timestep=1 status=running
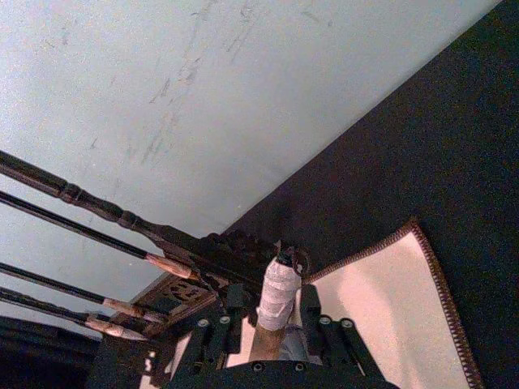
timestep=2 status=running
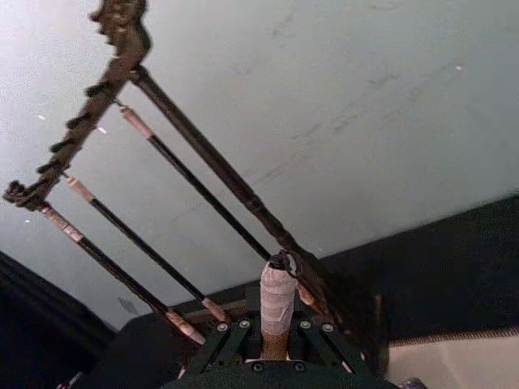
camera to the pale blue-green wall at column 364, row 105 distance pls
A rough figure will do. 34 centimetres
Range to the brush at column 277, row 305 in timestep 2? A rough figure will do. 12 centimetres
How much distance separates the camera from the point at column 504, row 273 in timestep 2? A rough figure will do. 29 centimetres
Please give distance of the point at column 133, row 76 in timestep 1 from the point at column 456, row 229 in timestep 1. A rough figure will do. 31 centimetres
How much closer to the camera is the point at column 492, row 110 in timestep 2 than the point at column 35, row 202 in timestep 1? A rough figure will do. 19 centimetres
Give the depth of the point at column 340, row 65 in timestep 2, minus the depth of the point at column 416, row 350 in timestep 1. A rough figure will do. 14 centimetres
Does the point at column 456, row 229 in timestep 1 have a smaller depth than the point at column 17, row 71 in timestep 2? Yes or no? yes
